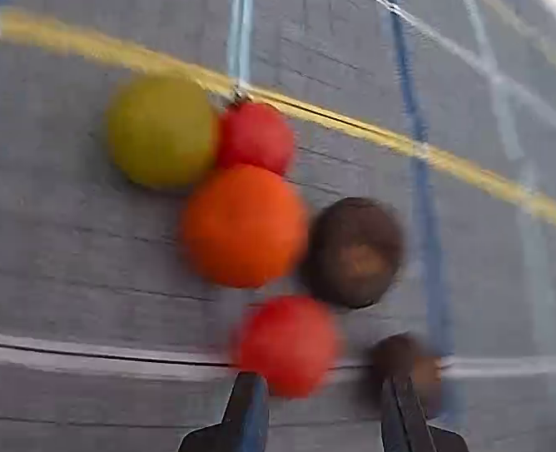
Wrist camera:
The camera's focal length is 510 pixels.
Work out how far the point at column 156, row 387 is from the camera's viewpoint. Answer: 0.146m
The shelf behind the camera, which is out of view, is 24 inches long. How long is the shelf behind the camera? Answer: The shelf behind the camera is 24 inches long.
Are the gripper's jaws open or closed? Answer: Open
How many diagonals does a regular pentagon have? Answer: A regular pentagon has five diagonals.
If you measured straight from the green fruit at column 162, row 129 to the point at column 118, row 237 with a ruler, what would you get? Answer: 0.037m
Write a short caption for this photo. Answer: Colourful round produce on a grey checked cloth
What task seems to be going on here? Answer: A gripper seems to be reaching down to pick up one of the round items from the cloth.
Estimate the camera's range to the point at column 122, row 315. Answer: 0.149m
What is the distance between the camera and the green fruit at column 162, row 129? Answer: 0.146m
